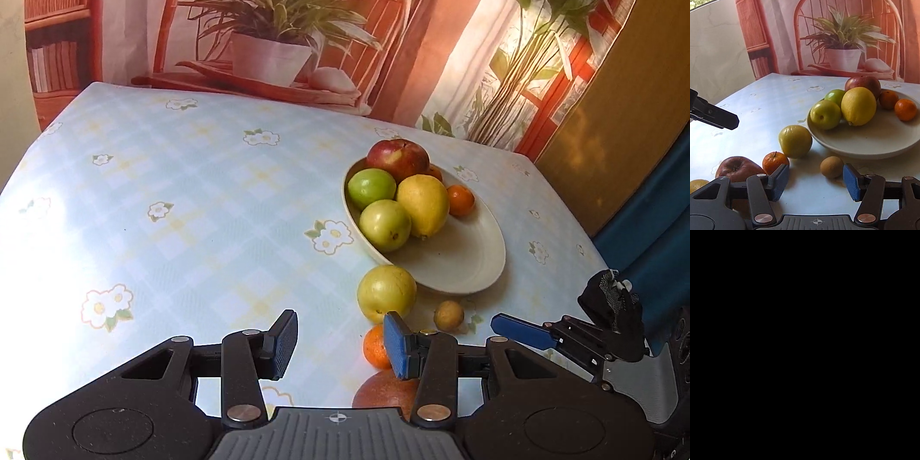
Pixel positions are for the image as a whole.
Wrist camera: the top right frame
Measured from the camera, the lemon at 859,106 is 25.0 cm away.
From the viewpoint of this photo, the loose green apple at 795,141 is 23.1 cm away.
Of the two, the dark red apple at 737,170 and the cream plate at 870,143, the one nearest the camera is the dark red apple.
The kiwi at 832,166 lies at roughly 19.4 cm from the camera.
Looking through the camera, the surface at 872,124 is about 27.4 cm away.
The surface at 856,188 has a depth from the camera of 9.1 cm.
The z-distance from the camera to the surface at 772,77 is 66.0 cm.
